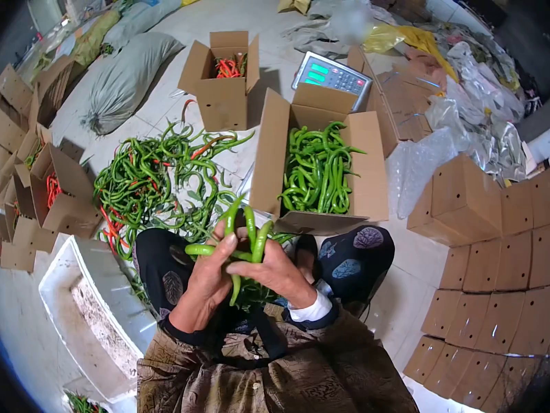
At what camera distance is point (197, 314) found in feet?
0.929

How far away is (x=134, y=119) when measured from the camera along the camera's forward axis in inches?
35.38

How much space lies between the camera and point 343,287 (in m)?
0.408

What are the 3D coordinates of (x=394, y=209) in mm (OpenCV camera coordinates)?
(577, 22, 907)

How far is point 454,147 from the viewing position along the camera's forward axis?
29.43 inches

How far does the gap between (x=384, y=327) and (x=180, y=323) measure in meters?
0.924

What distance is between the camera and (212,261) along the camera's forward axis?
27.7 cm

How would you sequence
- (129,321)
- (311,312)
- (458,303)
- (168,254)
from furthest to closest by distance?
(458,303)
(129,321)
(168,254)
(311,312)

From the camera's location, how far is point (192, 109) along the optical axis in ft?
3.044

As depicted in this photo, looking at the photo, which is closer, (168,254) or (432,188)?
(168,254)

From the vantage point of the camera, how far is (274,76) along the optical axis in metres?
1.028

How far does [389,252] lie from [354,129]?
1.216 feet

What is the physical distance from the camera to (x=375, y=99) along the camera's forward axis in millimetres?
563

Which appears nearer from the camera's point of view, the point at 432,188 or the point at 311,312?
the point at 311,312

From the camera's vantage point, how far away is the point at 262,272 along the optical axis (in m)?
0.298

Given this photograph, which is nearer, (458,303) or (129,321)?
(129,321)

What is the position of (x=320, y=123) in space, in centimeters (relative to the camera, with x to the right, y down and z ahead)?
(15.0, -27.6, 65.8)

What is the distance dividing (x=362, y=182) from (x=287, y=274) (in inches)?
13.46

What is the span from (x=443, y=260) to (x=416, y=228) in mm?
354

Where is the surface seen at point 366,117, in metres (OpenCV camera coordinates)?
(0.270, -0.263, 0.549)

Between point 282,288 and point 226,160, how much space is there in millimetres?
694

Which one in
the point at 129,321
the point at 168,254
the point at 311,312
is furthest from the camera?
the point at 129,321

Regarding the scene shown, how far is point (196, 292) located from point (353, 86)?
0.695 m
